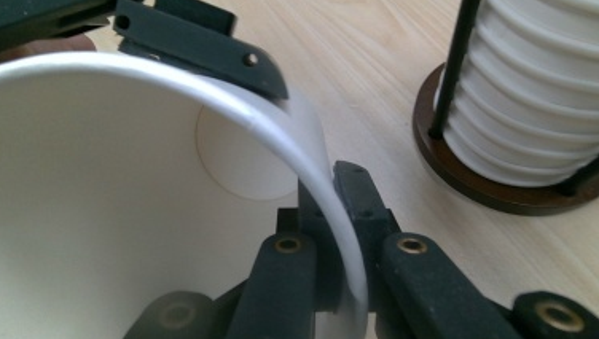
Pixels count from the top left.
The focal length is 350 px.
### For the spot at pixel (402,112) and the spot at pixel (572,183), which is farther from the camera? Format: JSON
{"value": "spot at pixel (402,112)"}

### For the spot at pixel (430,34) and the spot at pixel (155,245), which is farther from the camera? Format: JSON
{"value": "spot at pixel (430,34)"}

### For the spot at pixel (199,61) and the spot at pixel (389,15), which is farther from the camera? Format: JSON
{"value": "spot at pixel (389,15)"}

### Give the depth of the spot at pixel (419,23) relative to the camera. Use centimeters. Format: JSON
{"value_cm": 25}

